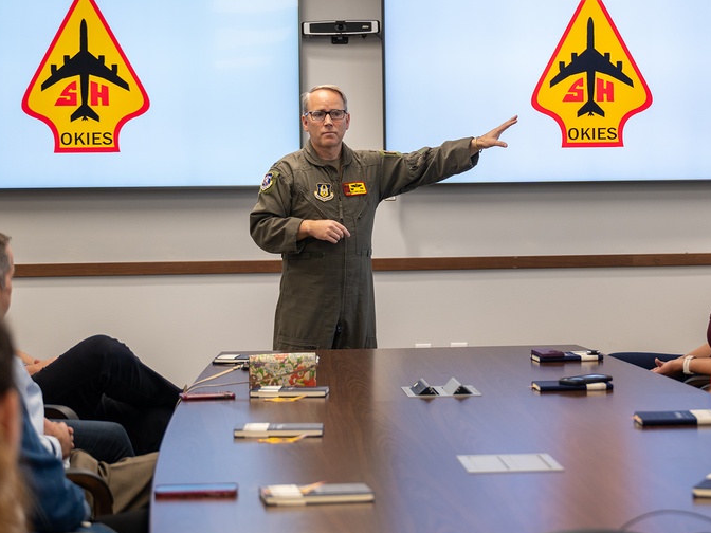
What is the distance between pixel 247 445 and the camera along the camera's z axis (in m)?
2.42

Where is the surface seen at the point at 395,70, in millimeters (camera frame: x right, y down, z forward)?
(217, -1072, 5652)

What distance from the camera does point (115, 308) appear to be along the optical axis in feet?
18.6

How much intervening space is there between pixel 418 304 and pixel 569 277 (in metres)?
0.88

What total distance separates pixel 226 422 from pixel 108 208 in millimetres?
3196

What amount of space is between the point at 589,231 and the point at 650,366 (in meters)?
1.19

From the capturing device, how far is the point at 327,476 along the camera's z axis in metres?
2.11

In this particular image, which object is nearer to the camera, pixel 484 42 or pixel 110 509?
pixel 110 509

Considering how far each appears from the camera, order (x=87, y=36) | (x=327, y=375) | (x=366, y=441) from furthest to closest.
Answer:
1. (x=87, y=36)
2. (x=327, y=375)
3. (x=366, y=441)

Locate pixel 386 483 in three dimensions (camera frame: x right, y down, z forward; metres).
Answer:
(0.06, 0.43, 2.04)

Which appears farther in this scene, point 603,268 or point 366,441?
point 603,268

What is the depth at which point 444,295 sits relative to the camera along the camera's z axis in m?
5.81

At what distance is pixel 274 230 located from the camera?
4420 millimetres

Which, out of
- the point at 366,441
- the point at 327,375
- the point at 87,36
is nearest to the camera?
the point at 366,441

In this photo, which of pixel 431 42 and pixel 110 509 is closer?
pixel 110 509

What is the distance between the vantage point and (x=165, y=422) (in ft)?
13.5

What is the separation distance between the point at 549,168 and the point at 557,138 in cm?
17

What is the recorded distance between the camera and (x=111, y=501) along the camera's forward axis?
255 centimetres

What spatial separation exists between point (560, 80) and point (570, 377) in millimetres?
2855

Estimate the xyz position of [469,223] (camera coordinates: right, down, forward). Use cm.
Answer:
(64, -24, 579)

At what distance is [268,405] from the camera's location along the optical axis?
2.95 metres

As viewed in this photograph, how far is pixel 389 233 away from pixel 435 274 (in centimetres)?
35

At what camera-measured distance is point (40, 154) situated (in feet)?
18.2
